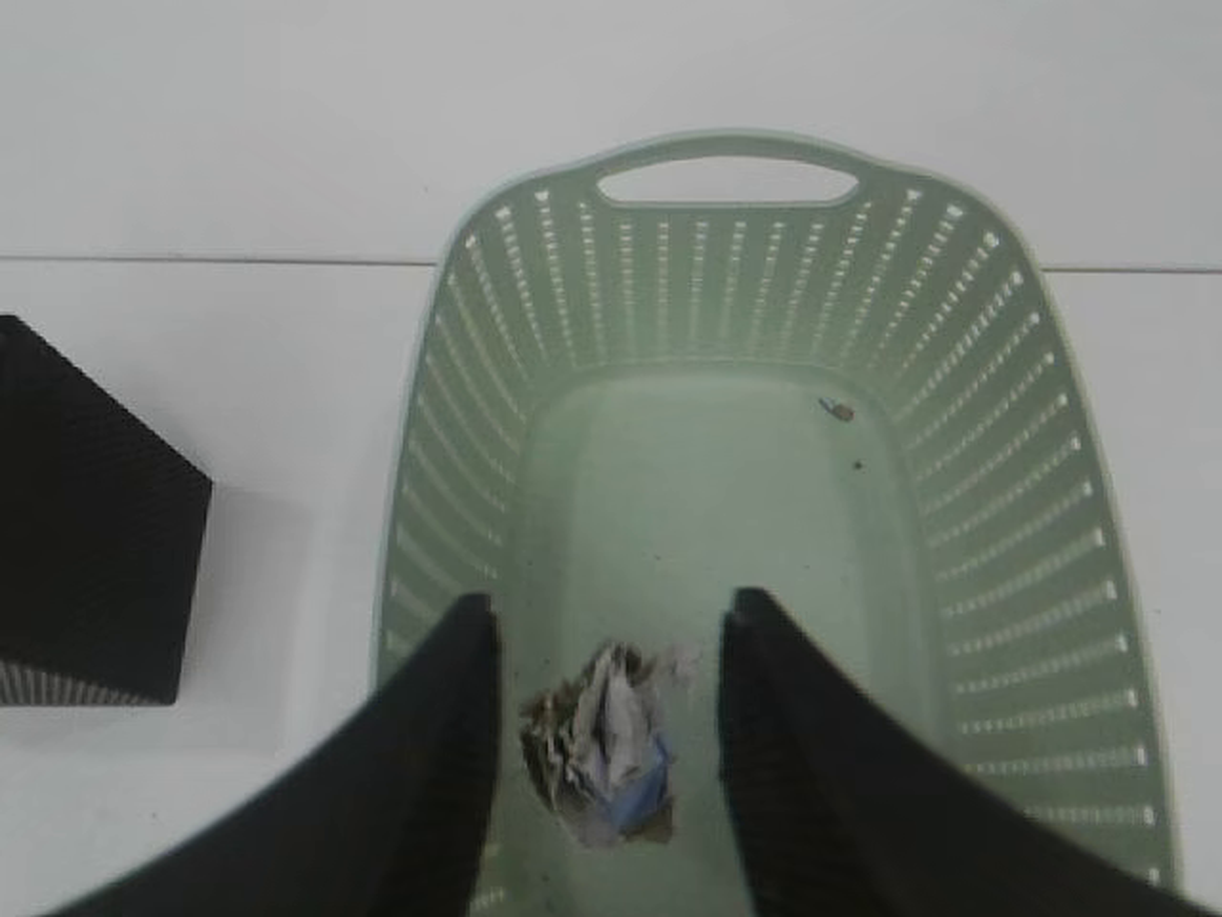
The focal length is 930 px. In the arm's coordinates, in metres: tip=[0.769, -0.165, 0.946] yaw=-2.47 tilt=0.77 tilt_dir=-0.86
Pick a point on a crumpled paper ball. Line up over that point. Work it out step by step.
Crumpled paper ball: pixel (602, 765)
Spot straight below the gripper: (619, 694)
Offset right in the image ≈ -0.005 m
Offset up in the image ≈ -0.019 m
Image right, in the arm's axes = (cos(yaw), sin(yaw)) = (cos(-2.47), sin(-2.47)) = (-0.783, -0.622)
Image up, in the arm's axes = (-sin(yaw), cos(yaw)) = (0.622, -0.783)
Move = offset right * image right + offset up * image up = -0.005 * (-0.783, -0.622) + (-0.019) * (0.622, -0.783) = (-0.008, 0.018) m
New position = tip + move = (0.769, -0.165) + (-0.008, 0.018) = (0.761, -0.147) m
Length of the move = sqrt((-0.008)^2 + 0.018^2) = 0.01970 m
Lined up before moving (within 0.02 m)? 0.01970 < 0.02, so yes
